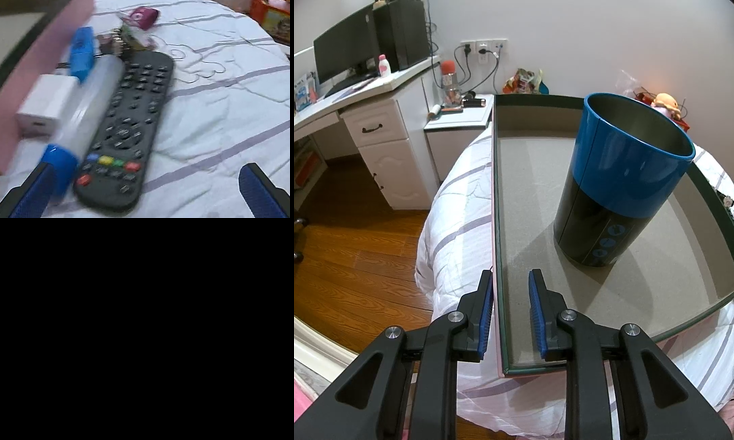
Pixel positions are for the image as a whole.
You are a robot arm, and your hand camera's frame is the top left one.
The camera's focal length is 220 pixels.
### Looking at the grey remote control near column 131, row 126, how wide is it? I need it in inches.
Something like 1.6 in.

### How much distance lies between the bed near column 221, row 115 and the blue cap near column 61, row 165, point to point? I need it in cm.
13.1 cm

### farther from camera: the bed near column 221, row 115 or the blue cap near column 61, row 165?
The bed is more distant.

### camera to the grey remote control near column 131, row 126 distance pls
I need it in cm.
15.5 cm from the camera.

